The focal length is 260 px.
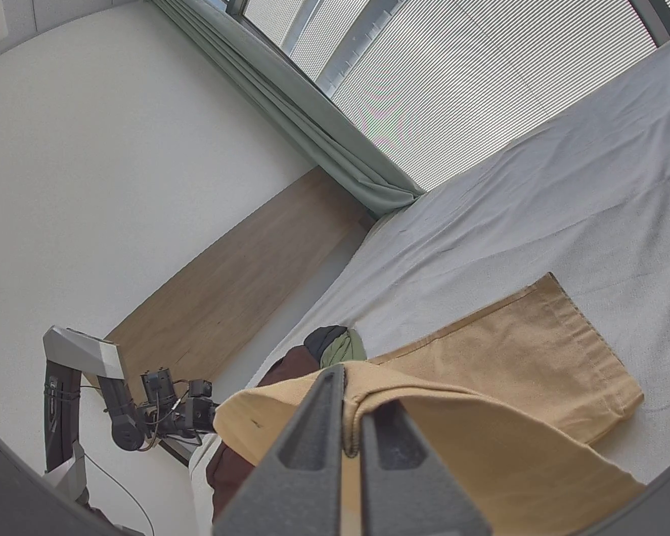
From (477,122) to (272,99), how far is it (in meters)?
1.034

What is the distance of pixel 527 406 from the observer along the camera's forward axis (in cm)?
20.7

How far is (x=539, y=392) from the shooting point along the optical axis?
0.210 meters

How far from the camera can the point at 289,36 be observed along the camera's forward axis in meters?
1.103

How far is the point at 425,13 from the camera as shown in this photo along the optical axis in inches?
28.38

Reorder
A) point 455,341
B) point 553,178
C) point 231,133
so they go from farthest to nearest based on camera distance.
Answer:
point 231,133, point 553,178, point 455,341

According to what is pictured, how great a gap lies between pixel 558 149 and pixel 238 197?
4.114 ft

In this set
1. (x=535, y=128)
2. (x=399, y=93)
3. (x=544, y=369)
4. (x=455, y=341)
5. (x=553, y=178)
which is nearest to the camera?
(x=544, y=369)

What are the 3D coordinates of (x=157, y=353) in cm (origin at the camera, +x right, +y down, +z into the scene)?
(-64.8, 32.8, 85.0)

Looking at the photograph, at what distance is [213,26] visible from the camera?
1.047 metres

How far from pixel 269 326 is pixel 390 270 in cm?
57.3

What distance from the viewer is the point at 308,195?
134.7cm

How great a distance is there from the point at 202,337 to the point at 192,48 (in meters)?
1.756

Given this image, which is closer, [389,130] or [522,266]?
[522,266]

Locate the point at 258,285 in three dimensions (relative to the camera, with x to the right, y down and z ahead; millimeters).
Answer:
(-324, 77, 1103)

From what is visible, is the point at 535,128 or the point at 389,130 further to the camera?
the point at 389,130

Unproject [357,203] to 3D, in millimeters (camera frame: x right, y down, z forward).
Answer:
(131, -375, 1486)

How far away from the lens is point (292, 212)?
4.199ft

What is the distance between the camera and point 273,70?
1.104m

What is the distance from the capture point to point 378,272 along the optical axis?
85.5 centimetres

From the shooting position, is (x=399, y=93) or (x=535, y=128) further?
(x=399, y=93)

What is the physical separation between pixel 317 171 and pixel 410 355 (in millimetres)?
1230

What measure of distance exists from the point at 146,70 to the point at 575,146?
199.2cm
